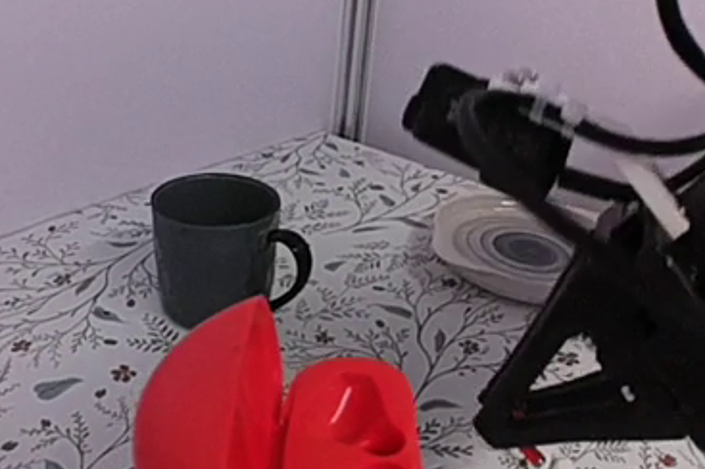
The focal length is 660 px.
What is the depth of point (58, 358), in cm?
40.5
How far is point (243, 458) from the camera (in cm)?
7.9
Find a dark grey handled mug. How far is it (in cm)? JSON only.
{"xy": [200, 239], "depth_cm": 41.1}
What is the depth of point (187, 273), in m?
0.428
